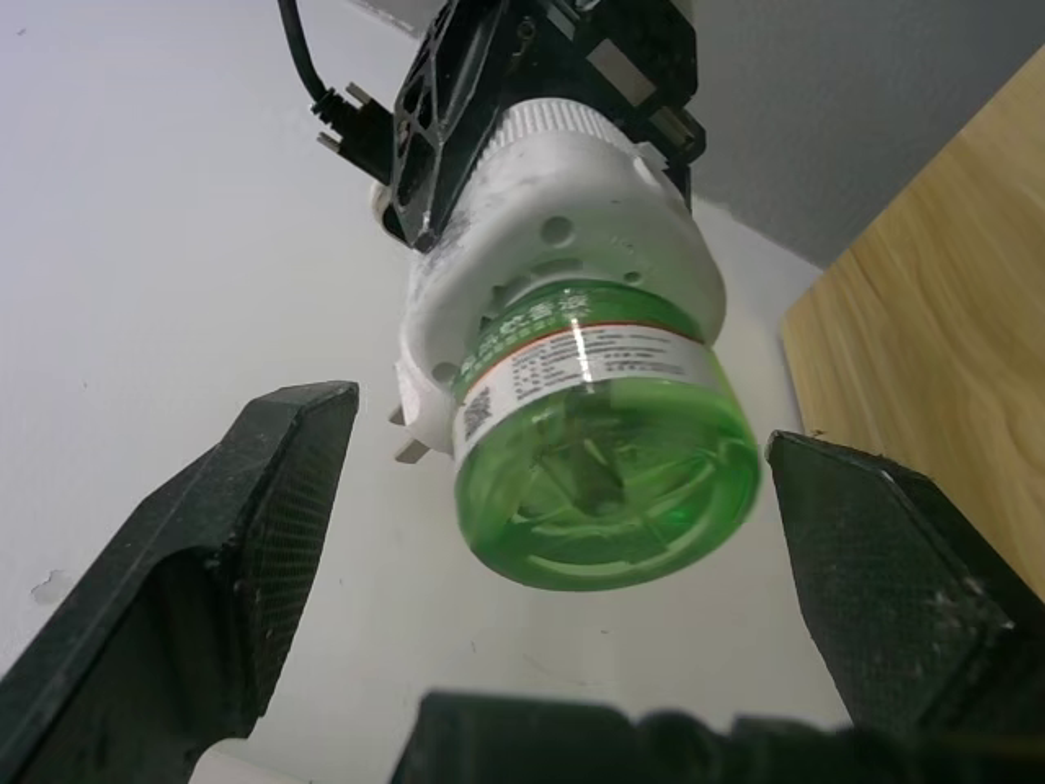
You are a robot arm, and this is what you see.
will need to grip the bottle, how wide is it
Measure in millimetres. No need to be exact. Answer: 45
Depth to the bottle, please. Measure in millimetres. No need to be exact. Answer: 93
